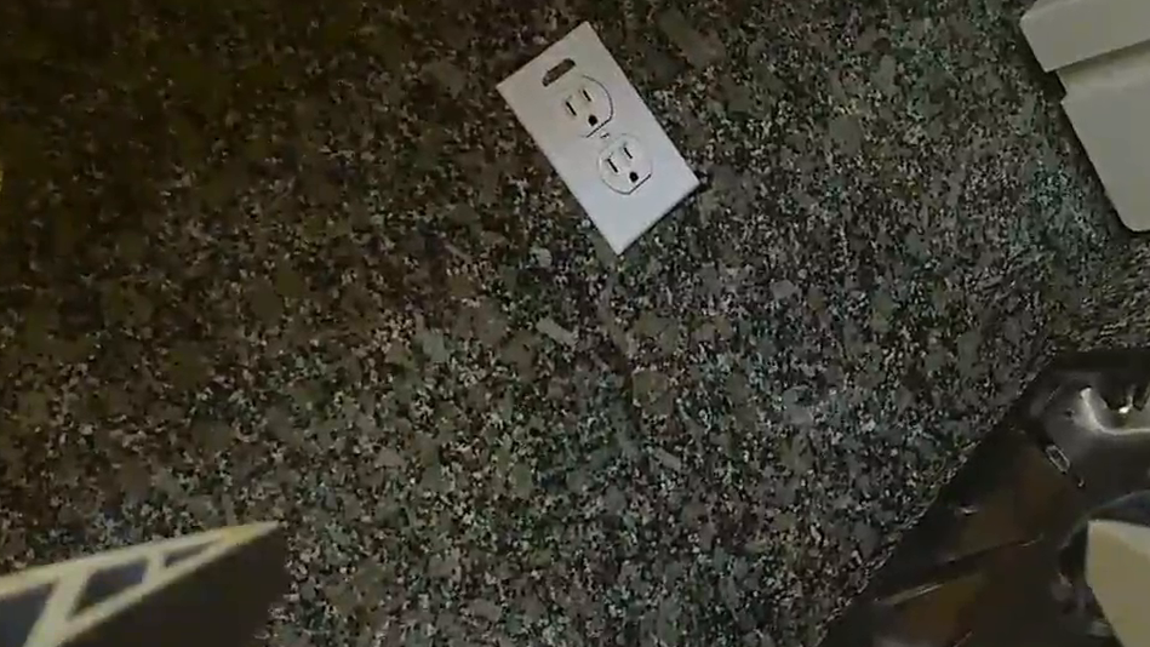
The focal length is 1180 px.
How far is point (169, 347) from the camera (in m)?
0.526
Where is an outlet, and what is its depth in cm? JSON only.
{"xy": [579, 106], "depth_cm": 64.7}
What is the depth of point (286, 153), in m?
0.563
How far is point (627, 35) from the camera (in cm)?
66.7
